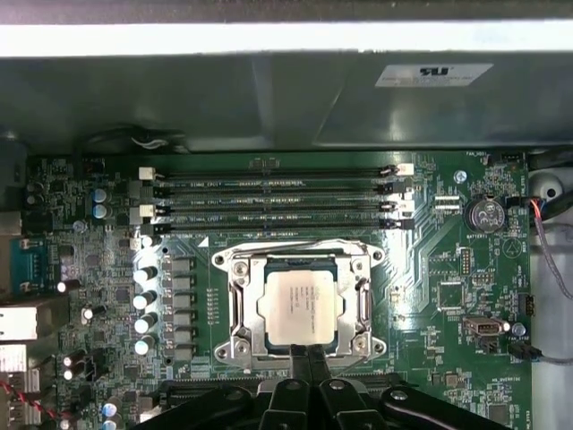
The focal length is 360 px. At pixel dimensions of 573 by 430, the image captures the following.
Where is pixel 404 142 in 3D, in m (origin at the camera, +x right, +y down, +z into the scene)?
(0.068, -0.044, 0.204)

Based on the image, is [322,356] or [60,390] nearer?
[322,356]

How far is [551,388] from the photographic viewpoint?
0.23 metres

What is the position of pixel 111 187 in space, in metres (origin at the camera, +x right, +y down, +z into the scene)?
(-0.104, -0.019, 0.208)

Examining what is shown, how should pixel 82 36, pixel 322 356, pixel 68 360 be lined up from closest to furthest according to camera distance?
pixel 82 36
pixel 322 356
pixel 68 360

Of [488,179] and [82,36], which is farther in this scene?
[488,179]

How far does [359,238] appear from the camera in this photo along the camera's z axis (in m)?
0.21

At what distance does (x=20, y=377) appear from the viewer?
192 millimetres

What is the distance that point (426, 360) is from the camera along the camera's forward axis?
215mm

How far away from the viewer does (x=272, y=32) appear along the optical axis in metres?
0.06

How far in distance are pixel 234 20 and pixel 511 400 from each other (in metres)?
0.26

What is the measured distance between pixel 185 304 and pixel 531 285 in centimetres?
22.0

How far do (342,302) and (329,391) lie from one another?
0.10 metres

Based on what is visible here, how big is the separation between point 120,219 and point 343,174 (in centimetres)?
13.5

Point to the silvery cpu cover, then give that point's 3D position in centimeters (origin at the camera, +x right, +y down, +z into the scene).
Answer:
(239, 304), at (-2.7, 4.9, 20.5)

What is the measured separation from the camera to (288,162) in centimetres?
21.1

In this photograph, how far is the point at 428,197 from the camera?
215mm

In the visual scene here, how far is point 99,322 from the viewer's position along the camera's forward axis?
208mm
